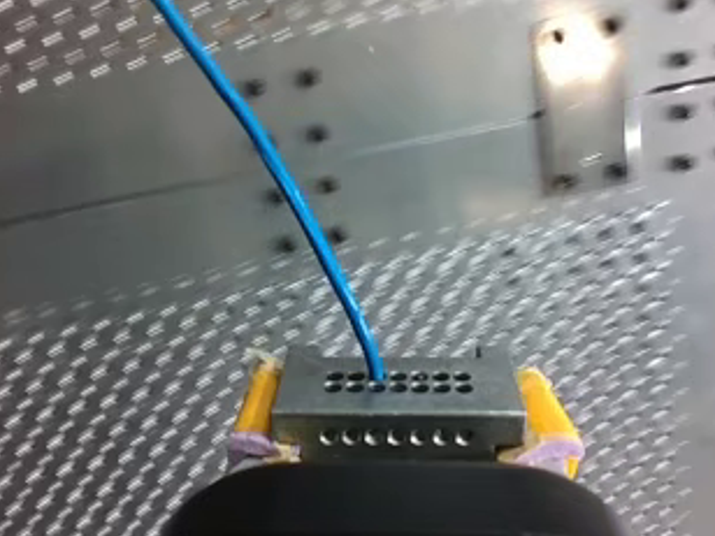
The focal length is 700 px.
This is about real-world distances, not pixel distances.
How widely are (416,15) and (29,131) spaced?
22.2 centimetres

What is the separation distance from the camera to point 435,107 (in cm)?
40.1

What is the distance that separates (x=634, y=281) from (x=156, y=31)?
0.318m

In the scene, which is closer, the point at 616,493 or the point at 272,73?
the point at 272,73

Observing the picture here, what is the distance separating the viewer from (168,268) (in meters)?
0.422

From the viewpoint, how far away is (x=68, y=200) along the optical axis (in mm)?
409

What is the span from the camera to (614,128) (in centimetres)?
40.3

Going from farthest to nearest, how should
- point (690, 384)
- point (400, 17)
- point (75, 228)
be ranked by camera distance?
point (690, 384)
point (75, 228)
point (400, 17)

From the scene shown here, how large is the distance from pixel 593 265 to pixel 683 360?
0.314ft

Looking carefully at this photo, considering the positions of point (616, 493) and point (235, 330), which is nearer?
point (235, 330)

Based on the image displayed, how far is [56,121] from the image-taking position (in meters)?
0.396

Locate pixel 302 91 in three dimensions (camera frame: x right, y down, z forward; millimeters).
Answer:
(-30, -99, 396)

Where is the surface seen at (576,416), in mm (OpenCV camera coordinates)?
(148, 100, 463)

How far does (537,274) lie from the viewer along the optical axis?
43.3 centimetres

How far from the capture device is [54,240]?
415 mm

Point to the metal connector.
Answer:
(395,404)

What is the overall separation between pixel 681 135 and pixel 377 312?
8.28 inches

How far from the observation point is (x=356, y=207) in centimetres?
41.6
